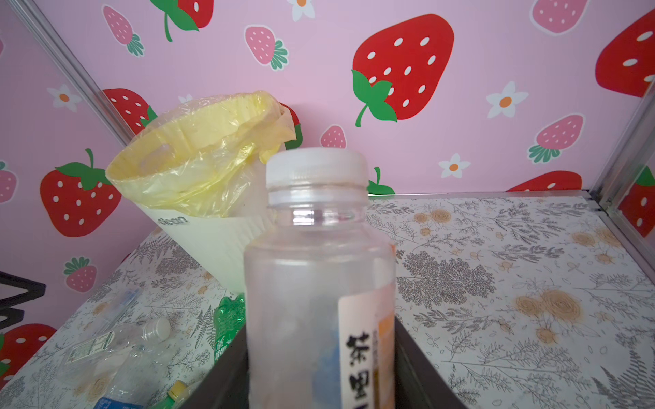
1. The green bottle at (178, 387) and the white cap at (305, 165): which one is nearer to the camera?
The white cap
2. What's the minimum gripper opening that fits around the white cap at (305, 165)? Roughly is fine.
~1 centimeter
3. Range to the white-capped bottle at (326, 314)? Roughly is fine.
~7 centimeters
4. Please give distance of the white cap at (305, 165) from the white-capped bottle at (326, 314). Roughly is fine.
~4 centimeters
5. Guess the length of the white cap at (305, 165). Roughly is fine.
~4 centimeters
